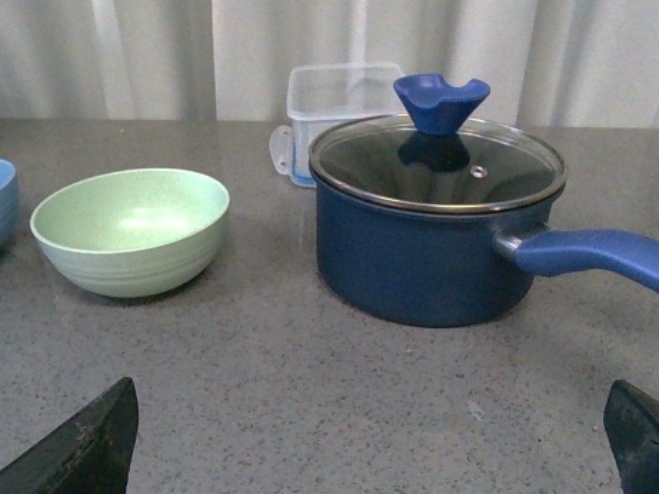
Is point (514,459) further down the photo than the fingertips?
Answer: yes
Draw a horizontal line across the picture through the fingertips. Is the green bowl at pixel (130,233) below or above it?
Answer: above
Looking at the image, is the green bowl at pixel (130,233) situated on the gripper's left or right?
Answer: left
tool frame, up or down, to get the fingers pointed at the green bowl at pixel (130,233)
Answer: down
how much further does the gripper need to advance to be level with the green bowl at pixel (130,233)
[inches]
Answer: ~13.0 in
